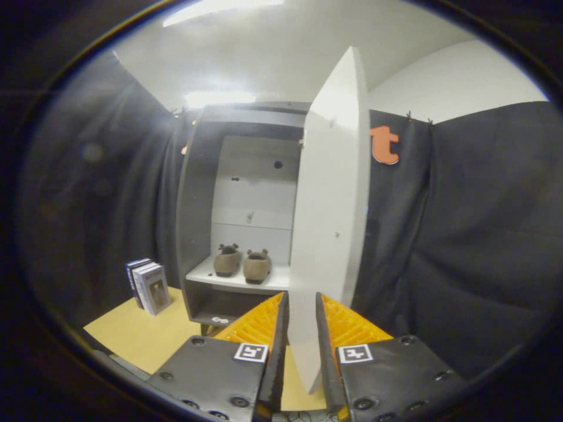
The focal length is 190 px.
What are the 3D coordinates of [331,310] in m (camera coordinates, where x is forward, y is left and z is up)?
(0.110, -0.031, -0.078)

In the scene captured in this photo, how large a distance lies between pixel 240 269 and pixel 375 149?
84.8 centimetres

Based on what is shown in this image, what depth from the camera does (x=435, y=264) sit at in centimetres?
64.5

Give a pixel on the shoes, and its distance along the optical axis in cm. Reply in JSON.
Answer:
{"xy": [257, 268], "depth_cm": 52.5}

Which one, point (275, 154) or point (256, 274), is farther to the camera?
point (275, 154)

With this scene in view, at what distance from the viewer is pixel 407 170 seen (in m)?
0.78

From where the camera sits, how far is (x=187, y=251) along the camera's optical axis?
520 millimetres

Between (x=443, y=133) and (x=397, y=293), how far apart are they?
105.6cm

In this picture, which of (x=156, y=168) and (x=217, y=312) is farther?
(x=156, y=168)

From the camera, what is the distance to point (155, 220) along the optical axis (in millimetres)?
971

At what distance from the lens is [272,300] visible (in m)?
0.13

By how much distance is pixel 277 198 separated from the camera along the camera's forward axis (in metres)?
0.80

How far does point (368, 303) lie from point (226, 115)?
1.20 m

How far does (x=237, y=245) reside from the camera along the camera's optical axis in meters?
0.78

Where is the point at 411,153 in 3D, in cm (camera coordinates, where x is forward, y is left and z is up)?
(76.8, -64.3, 34.9)

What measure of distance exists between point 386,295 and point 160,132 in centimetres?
172.5

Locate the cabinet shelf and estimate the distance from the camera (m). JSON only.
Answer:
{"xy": [212, 275], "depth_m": 0.525}

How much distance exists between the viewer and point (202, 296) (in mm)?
606

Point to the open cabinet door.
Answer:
[329,205]

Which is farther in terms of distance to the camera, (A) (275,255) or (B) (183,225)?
(A) (275,255)
